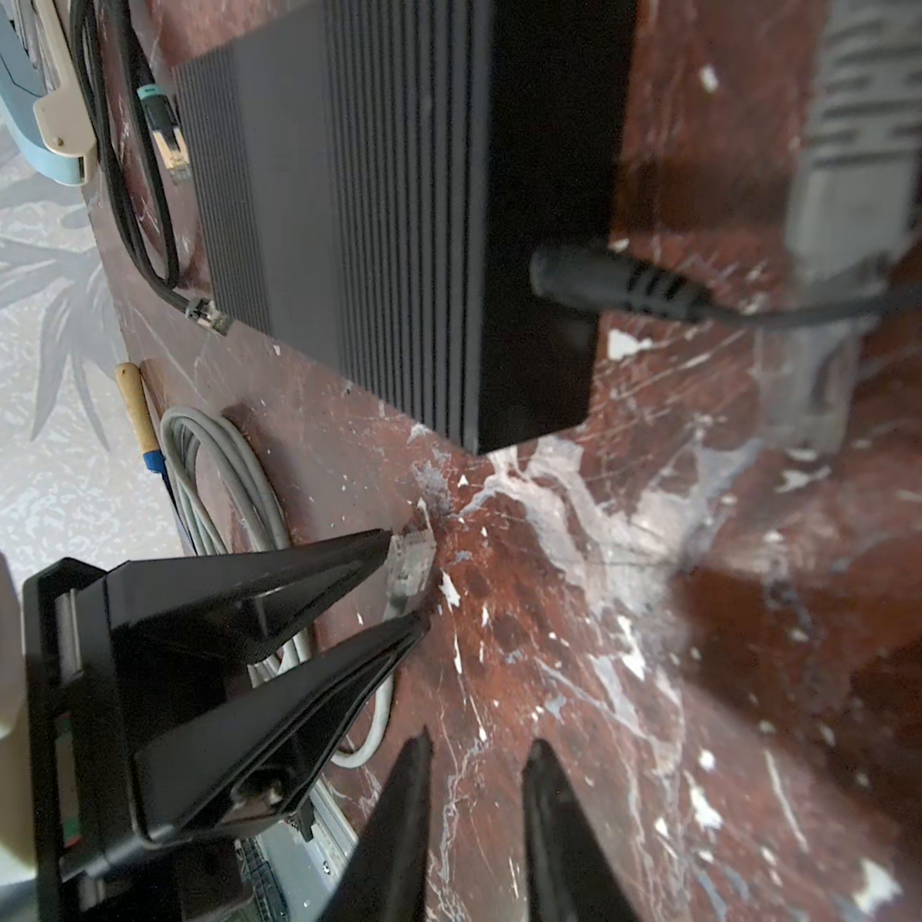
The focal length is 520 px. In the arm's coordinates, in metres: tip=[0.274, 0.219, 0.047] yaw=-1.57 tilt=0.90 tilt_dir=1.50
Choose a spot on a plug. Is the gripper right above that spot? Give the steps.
Plug: at (410, 567)
Spot straight below the gripper: (599, 659)
Offset right in the picture ~ -0.066 m
Offset up in the picture ~ -0.009 m (measured in the arm's xy plane; from this camera angle, the point appears above the landing spot)
Picture right, in the arm's axes = (cos(yaw), sin(yaw)) = (cos(-1.57), sin(-1.57)) = (0.001, -1.000)
Picture up, in the arm's axes = (-sin(yaw), cos(yaw)) = (1.000, 0.001)
Move = offset right * picture right + offset up * picture up = -0.066 * (0.001, -1.000) + (-0.009) * (1.000, 0.001) = (-0.009, 0.066) m
Goal = tip + move = (0.274, 0.219) + (-0.009, 0.066) = (0.265, 0.285) m
Length of the move = sqrt((-0.009)**2 + 0.066**2) = 0.067 m
Lined up (within 0.02 m)? 0.067 >= 0.02, so no
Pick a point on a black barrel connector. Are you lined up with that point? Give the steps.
Black barrel connector: at (614, 286)
Spot straight below the gripper: (599, 659)
Offset right in the picture ~ 0.008 m
Offset up in the picture ~ 0.076 m
Picture right, in the arm's axes = (cos(yaw), sin(yaw)) = (cos(-1.57), sin(-1.57)) = (0.001, -1.000)
Picture up, in the arm's axes = (-sin(yaw), cos(yaw)) = (1.000, 0.001)
Move = offset right * picture right + offset up * picture up = 0.008 * (0.001, -1.000) + 0.076 * (1.000, 0.001) = (0.076, -0.008) m
Goal = tip + move = (0.274, 0.219) + (0.076, -0.008) = (0.350, 0.211) m
Length of the move = sqrt(0.076**2 + (-0.008)**2) = 0.076 m
Lined up (within 0.02 m)? 0.076 >= 0.02, so no
